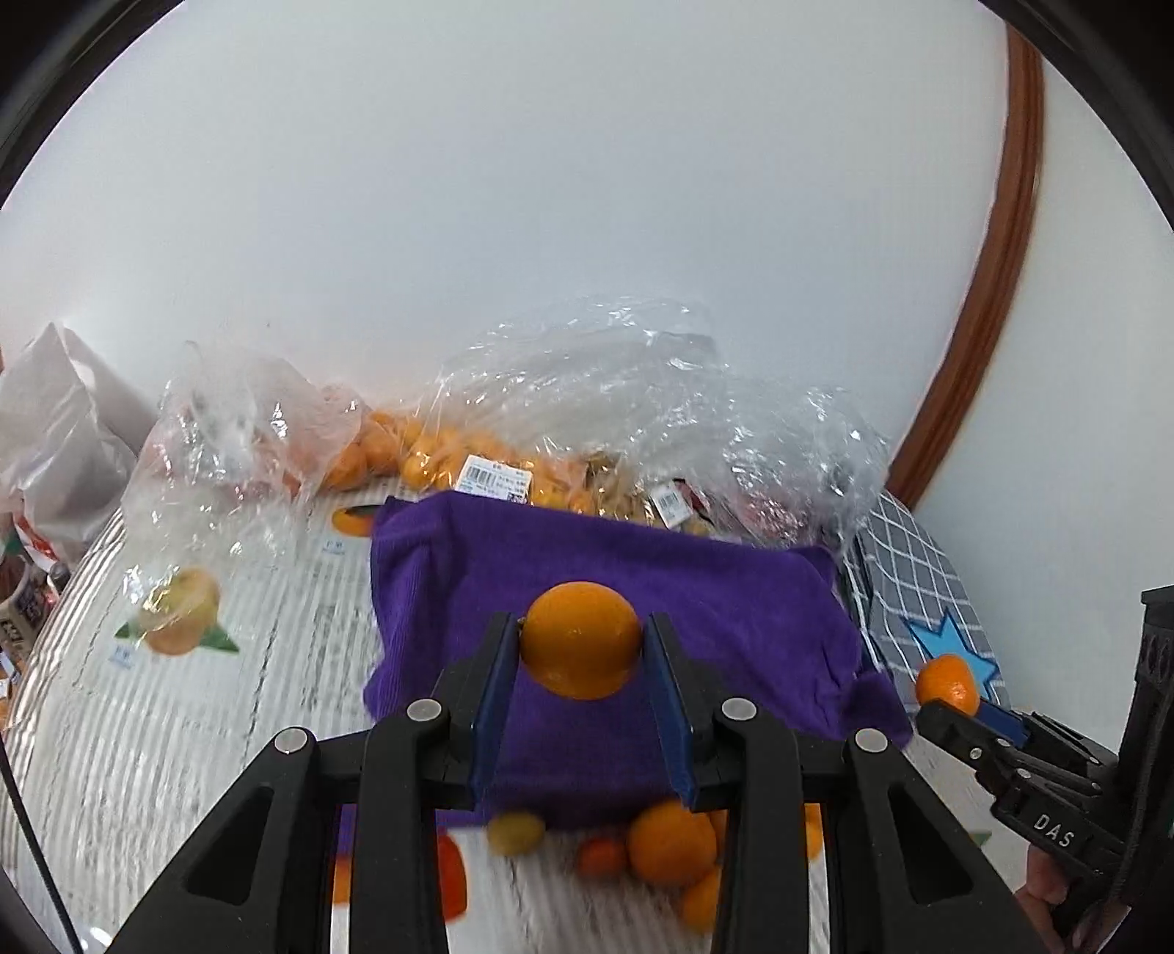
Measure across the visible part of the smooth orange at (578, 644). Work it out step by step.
Physical span: about 3.3 cm
Opposite edges: (568, 699), (591, 583)
Apparent span = sqrt((591 - 568)^2 + (699 - 583)^2) = 118 px
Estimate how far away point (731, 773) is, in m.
0.07
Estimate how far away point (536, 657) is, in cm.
11.4
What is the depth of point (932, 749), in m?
0.25
